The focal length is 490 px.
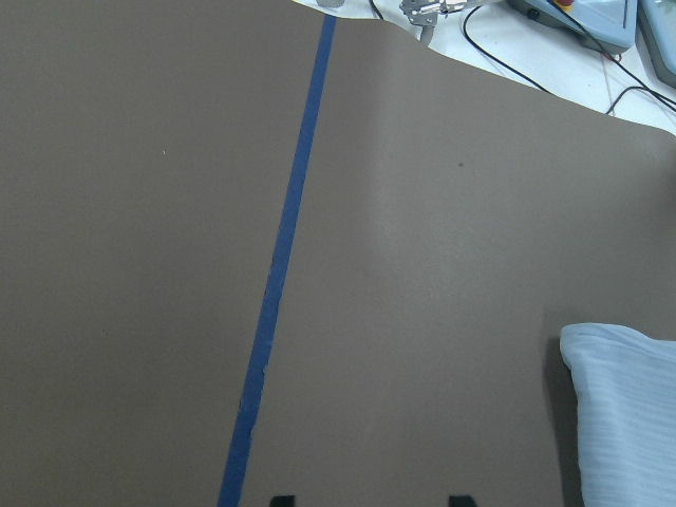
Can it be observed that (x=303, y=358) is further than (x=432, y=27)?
No

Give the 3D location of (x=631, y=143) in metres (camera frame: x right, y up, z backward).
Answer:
(0.272, 0.105, -0.455)

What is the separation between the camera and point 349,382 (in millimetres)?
274

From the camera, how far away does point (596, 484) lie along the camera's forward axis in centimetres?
28.3

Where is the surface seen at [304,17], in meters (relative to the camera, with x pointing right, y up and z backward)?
(-0.027, 0.193, -0.397)

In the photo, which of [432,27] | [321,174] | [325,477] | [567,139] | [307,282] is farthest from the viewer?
[432,27]

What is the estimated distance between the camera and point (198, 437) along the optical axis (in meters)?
0.239

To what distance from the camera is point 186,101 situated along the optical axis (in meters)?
0.325

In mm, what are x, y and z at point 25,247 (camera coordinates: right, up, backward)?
(-162, 5, -254)

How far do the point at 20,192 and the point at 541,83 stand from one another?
60.4 cm

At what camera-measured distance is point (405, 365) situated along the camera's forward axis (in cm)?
28.9

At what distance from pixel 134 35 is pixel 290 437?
0.284 meters

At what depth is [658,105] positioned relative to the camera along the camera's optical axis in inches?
27.56

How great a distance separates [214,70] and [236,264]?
15.0 centimetres

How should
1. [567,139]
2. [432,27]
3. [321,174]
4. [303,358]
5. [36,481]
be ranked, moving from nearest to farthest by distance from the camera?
1. [36,481]
2. [303,358]
3. [321,174]
4. [567,139]
5. [432,27]

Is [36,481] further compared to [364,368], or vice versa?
[364,368]

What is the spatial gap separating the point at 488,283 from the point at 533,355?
0.179ft

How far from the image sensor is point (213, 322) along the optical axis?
266mm

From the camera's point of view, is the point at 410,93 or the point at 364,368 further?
the point at 410,93

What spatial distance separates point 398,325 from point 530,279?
0.113 meters

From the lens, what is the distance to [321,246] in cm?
30.8

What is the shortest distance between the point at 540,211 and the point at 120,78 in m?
0.314

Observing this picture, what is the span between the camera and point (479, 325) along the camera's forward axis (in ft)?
1.039
